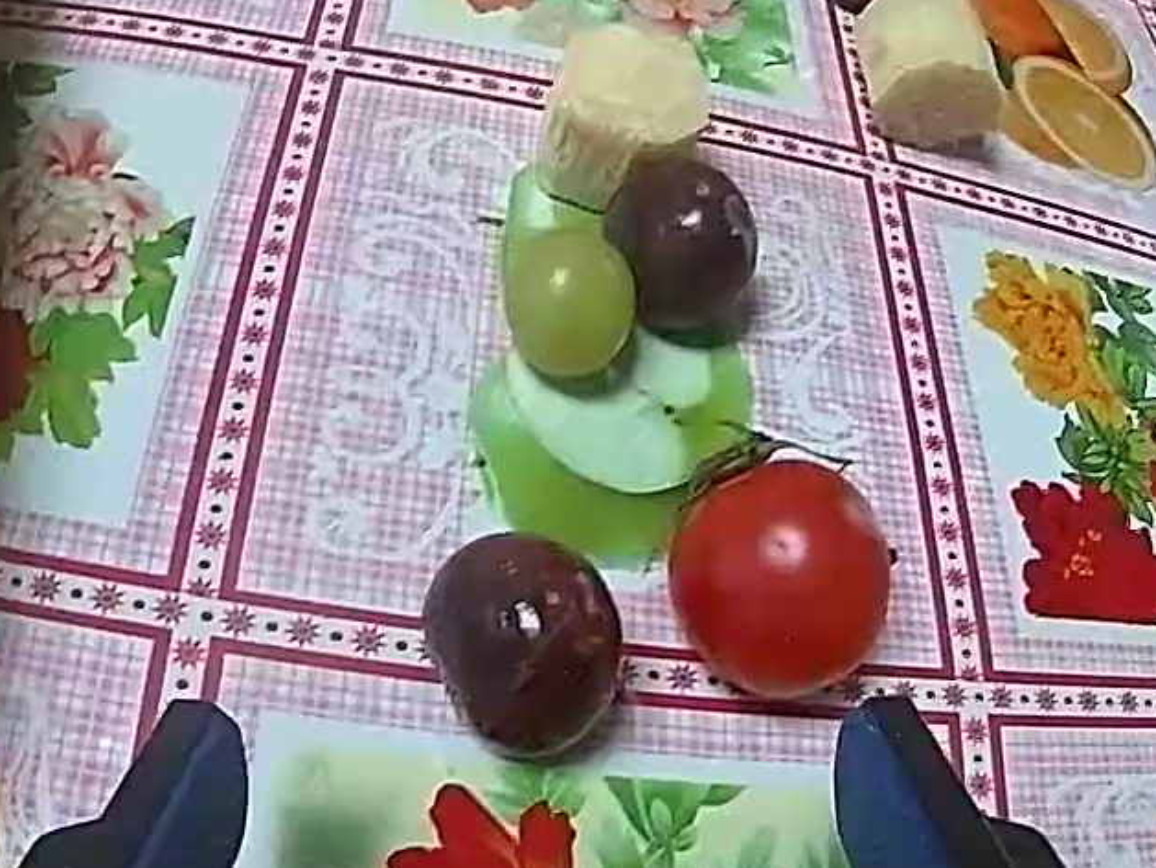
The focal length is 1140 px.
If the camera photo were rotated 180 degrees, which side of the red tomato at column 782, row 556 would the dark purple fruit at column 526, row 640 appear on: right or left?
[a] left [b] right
b
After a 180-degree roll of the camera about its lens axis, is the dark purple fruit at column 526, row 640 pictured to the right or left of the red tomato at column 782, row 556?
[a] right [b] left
a
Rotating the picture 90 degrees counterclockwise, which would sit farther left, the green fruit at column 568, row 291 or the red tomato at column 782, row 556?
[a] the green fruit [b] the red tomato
a
